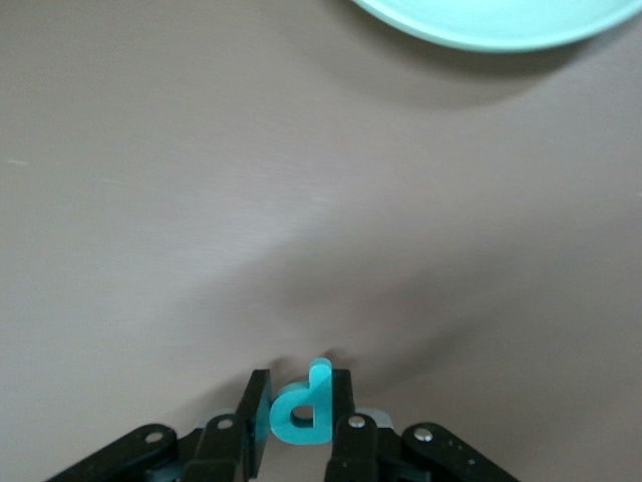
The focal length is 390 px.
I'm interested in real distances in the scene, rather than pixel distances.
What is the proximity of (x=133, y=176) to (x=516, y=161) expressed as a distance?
0.177 metres

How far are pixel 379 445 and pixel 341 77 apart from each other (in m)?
0.153

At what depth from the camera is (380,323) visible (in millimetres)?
176

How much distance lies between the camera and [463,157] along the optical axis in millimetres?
180

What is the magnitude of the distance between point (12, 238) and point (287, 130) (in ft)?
0.442

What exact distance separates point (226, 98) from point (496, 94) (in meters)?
0.127

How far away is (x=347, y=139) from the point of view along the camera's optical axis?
18.0 centimetres

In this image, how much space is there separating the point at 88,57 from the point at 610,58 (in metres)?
0.246

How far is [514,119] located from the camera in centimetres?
18.2

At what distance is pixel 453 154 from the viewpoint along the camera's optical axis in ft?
0.592

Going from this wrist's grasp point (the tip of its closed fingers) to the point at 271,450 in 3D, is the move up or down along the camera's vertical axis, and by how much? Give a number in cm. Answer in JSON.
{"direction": "down", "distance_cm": 3.0}

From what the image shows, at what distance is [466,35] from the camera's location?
0.166 metres

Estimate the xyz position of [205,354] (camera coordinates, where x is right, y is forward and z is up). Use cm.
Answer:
(-5.4, 17.5, -4.9)

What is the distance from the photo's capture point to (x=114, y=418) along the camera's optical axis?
17.3 centimetres

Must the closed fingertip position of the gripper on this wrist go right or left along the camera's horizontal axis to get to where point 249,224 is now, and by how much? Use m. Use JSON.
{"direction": "left", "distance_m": 0.024}

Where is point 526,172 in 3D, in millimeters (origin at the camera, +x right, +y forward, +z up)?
(94, 181, 34)

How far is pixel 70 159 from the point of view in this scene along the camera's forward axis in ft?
0.582

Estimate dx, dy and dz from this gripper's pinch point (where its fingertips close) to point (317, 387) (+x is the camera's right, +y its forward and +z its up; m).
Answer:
(0.008, -0.010, 0.006)

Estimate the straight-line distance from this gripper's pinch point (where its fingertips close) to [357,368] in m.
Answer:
0.029

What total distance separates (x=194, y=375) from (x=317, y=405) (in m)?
0.060

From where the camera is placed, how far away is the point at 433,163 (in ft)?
0.591

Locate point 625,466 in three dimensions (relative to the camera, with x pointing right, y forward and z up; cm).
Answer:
(13.7, 17.6, -10.0)
